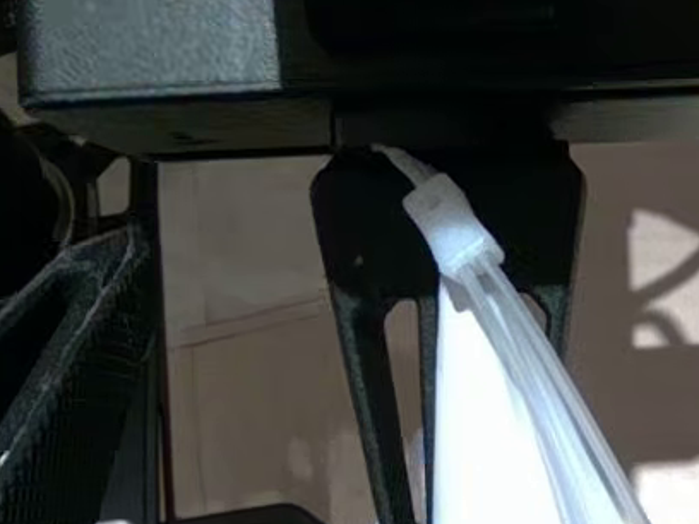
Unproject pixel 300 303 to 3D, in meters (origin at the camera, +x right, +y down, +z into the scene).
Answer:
(-0.048, 0.047, 1.234)

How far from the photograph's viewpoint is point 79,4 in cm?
14.2

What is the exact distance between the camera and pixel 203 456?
118.8 centimetres

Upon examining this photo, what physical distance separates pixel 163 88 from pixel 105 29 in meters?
0.010

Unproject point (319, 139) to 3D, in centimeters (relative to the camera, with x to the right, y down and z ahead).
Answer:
(-0.4, -1.8, 16.4)

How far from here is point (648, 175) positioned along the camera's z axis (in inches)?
14.10

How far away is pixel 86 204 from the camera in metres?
0.575

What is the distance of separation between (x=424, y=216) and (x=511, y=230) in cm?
2.0

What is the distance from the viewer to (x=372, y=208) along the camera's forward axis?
0.146 m

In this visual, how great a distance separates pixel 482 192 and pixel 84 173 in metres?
0.463

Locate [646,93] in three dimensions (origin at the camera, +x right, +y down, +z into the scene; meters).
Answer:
(0.037, -0.021, 0.134)

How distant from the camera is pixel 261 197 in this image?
1.314 metres

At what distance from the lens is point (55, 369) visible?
0.099 metres

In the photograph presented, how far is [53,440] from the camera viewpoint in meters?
0.096

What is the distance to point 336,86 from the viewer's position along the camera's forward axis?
0.137 m
